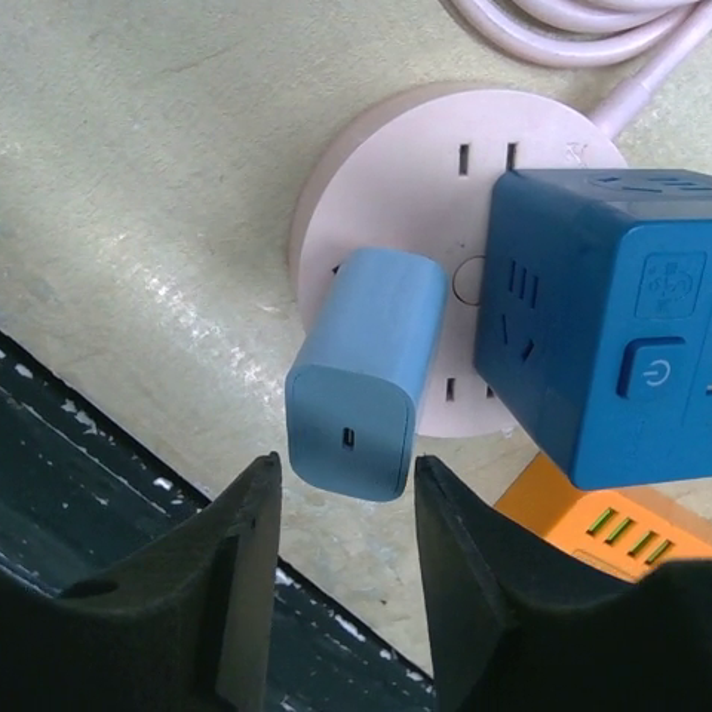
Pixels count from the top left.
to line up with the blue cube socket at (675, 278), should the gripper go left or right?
right

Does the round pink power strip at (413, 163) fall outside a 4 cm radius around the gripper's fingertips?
yes

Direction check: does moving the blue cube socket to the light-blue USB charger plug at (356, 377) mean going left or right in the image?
left

